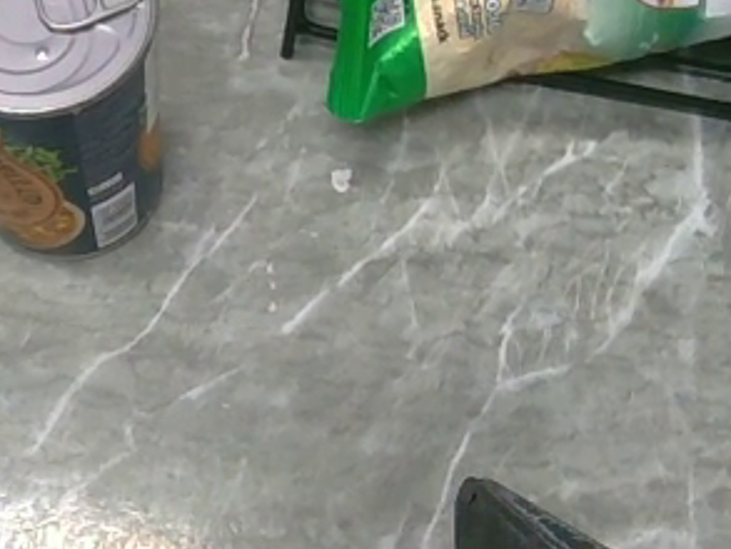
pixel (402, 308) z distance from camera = 38.3 cm.
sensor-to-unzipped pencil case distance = Not visible.
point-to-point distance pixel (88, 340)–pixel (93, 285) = 2.2 cm.
